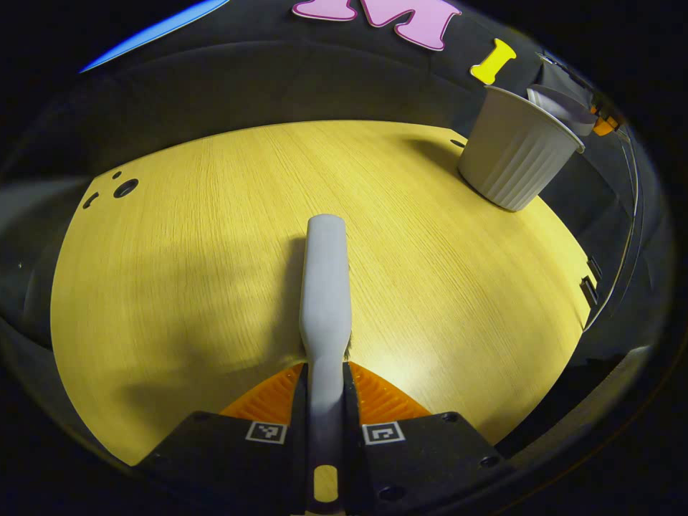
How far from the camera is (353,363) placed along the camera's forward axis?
0.14 meters

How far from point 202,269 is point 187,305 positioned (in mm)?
46

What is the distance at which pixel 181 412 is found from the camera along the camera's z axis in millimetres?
116

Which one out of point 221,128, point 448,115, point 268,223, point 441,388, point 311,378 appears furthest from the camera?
point 448,115

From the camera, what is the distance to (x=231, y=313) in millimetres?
186

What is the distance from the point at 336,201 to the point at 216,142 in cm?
29.8

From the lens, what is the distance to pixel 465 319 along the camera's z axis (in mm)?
227

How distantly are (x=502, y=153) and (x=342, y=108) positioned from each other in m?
0.38

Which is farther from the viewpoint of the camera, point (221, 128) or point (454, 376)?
point (221, 128)

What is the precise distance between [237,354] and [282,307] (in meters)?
0.06

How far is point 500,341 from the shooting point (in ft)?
0.70

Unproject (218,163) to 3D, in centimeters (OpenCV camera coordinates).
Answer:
(-20.4, -17.9, 30.8)

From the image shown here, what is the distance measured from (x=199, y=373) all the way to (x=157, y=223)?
21.9cm

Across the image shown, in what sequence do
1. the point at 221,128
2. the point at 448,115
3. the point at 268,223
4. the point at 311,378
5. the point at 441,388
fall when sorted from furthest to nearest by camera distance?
the point at 448,115, the point at 221,128, the point at 268,223, the point at 441,388, the point at 311,378

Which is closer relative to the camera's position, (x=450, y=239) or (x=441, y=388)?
(x=441, y=388)

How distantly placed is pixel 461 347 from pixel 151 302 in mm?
331

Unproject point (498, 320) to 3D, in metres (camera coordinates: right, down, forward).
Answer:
(0.196, 0.087, 0.231)

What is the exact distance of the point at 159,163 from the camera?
0.29 meters

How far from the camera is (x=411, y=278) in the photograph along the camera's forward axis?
0.815ft

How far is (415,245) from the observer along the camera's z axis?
278 mm

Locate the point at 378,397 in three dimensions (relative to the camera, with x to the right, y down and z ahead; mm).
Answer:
(20, 82, 99)

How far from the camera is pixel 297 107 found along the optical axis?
15.47 inches

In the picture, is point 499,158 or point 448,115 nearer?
point 499,158
